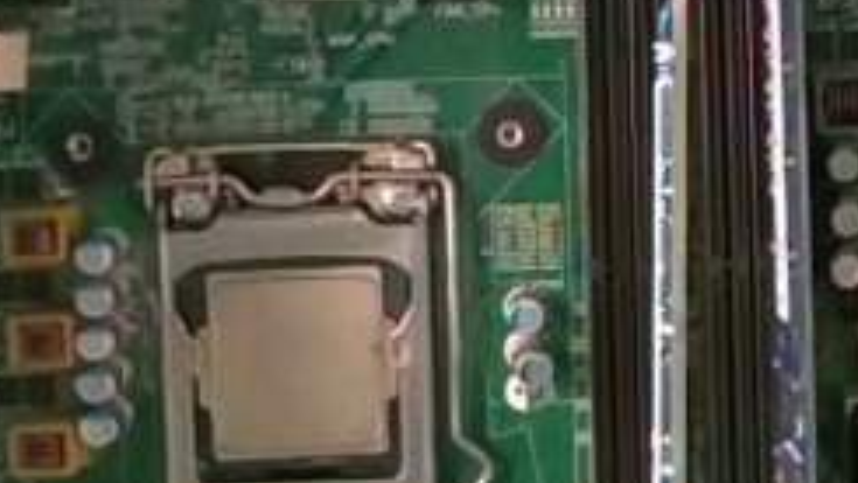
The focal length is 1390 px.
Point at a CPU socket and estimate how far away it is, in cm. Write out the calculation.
Position in the image: (306, 257)
Opposite edges: (162, 350), (436, 350)
Size in pixels = 436 - 162 = 274 px
True size ≈ 4.7 cm
Depth = focal length * true size / size in pixels = 1390 * 4.7 / 274 = 23.8 cm
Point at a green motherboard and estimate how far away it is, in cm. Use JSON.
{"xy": [75, 239], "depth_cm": 24.2}
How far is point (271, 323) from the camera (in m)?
0.24
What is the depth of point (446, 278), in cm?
24.3
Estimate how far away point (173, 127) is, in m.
0.24
